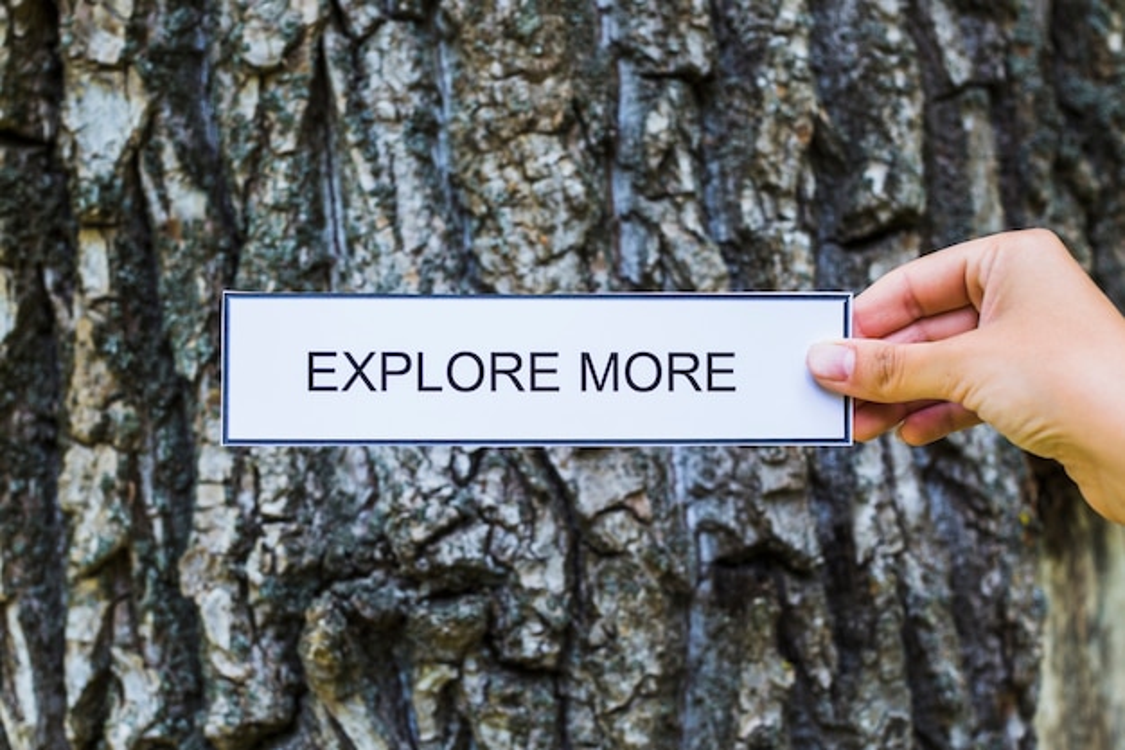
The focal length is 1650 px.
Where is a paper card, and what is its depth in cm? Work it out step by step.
Location: (531, 367)
Opposite edges: (223, 367), (849, 405)
Apparent size = sqrt((849 - 223)**2 + (405 - 367)**2) = 627 px
Actual size ~ 22.0 cm
Distance from the camera = focal length * actual size / apparent size = 1650 * 22.0 / 627 = 57.9 cm
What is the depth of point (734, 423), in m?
0.582
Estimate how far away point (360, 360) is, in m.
0.579
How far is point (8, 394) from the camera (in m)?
0.726
